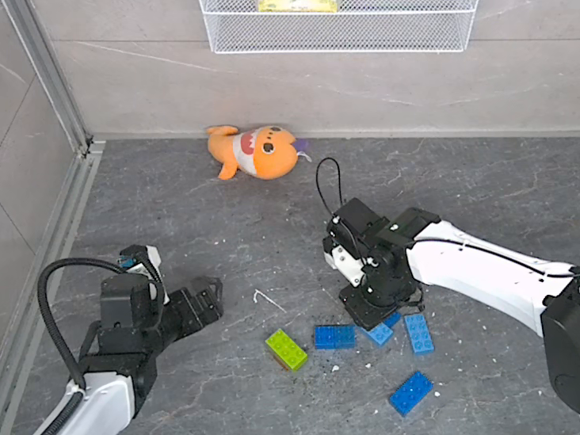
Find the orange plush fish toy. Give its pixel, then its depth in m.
(269, 153), 1.083 m
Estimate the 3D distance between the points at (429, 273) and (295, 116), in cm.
65.3
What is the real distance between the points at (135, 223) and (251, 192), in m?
0.227
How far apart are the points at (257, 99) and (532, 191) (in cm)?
58.7
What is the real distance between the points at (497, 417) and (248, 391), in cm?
37.8
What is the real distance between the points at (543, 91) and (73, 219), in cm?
97.5
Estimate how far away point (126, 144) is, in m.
1.230
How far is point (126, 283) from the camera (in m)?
0.695
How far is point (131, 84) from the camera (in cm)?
117.4
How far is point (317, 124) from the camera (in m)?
1.252
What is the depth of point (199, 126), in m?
1.251
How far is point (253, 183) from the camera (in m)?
1.149
